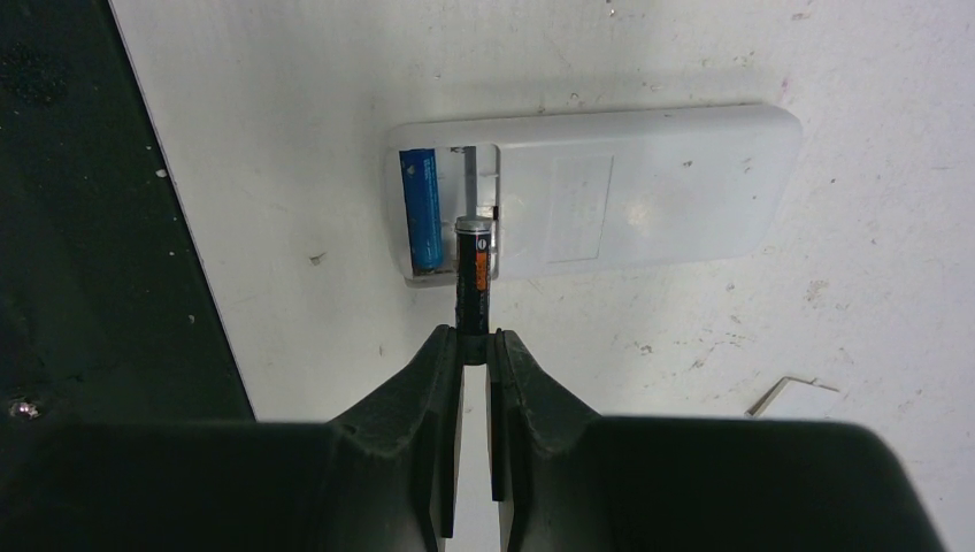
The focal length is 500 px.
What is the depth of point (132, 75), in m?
0.13
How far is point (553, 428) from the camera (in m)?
0.07
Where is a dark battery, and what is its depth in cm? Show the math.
Pixel: (471, 227)
Edges: (469, 336), (474, 216)
Size in pixels = √((474 − 469)² + (336 − 216)²) = 120 px
Physical size ≈ 3.4 cm
Depth = focal length × physical size / size in pixels = 500 × 3.4 / 120 = 14.2 cm
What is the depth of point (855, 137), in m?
0.18
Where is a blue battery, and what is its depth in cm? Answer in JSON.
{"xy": [417, 163], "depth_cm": 14.3}
